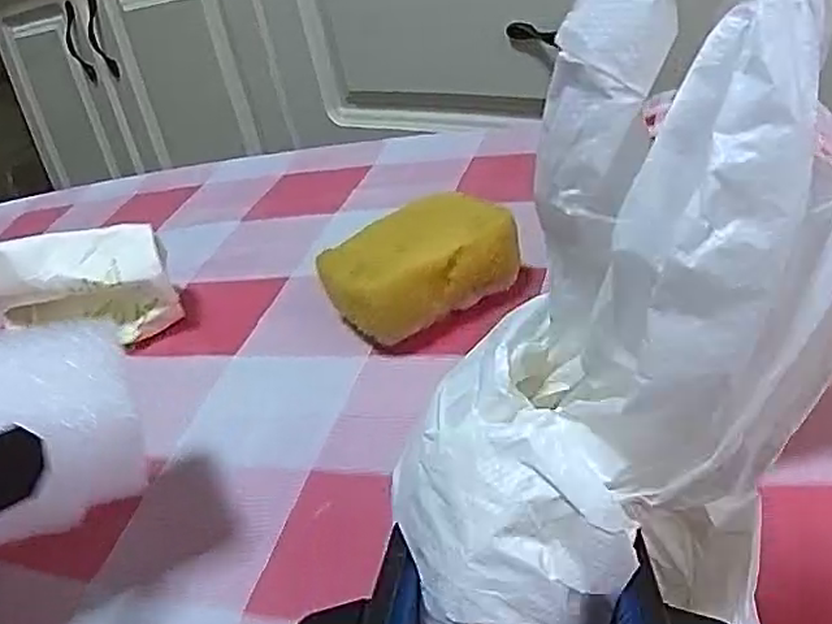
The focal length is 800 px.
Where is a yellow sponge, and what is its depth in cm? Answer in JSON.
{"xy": [430, 256], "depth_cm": 27.2}
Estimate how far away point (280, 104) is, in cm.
84.3
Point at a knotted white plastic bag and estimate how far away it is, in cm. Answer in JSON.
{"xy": [719, 251], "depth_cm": 9.0}
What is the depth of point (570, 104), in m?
0.10
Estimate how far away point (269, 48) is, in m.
0.79
